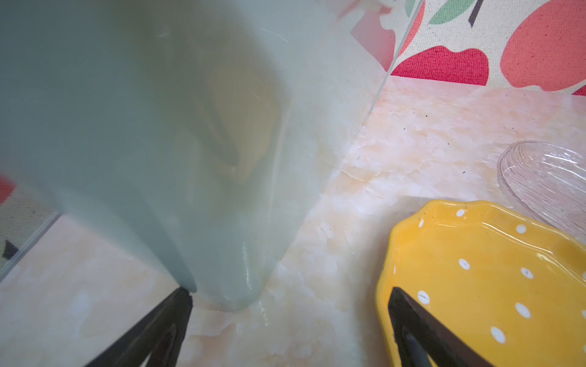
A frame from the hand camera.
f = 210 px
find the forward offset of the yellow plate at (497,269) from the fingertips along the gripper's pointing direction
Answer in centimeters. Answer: 4.9
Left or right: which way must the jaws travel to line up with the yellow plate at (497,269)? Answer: right
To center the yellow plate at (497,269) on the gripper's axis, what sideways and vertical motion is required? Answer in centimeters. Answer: 16.3 right; 4.1 down
